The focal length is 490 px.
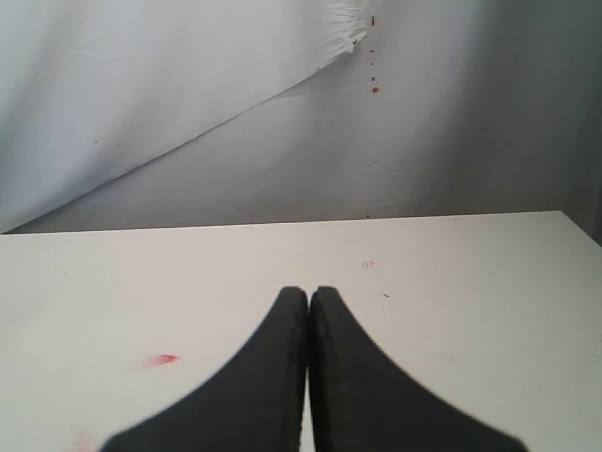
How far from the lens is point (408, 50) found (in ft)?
2.815

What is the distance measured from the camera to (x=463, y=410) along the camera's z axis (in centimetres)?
38.1

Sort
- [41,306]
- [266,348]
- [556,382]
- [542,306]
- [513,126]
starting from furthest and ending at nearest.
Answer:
[513,126], [41,306], [542,306], [556,382], [266,348]

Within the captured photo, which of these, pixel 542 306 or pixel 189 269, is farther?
pixel 189 269

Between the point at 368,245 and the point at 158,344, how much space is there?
278mm

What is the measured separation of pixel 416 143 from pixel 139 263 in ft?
1.831

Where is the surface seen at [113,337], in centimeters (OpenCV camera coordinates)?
(-18.2, 10.8, 48.7)

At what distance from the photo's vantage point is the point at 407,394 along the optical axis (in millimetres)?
71

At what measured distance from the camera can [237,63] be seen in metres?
0.847

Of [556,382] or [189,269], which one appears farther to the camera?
[189,269]

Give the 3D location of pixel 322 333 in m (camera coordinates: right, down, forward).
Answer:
(0.004, 0.020, 0.093)

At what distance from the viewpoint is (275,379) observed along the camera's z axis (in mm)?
75

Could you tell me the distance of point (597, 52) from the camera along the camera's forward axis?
2.755 ft

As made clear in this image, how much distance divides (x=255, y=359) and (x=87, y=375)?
41.5cm

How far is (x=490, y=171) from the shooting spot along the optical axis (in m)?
0.944

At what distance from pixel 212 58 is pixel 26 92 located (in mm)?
318

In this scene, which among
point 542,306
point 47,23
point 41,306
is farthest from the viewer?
point 47,23

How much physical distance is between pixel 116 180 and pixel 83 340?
49.8cm

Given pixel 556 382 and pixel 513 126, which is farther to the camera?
pixel 513 126

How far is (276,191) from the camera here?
0.957 meters

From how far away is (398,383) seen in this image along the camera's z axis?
2.97 inches

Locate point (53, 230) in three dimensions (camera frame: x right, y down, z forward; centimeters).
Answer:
(-47.7, 0.8, 96.6)

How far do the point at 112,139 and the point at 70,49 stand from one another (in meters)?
0.158
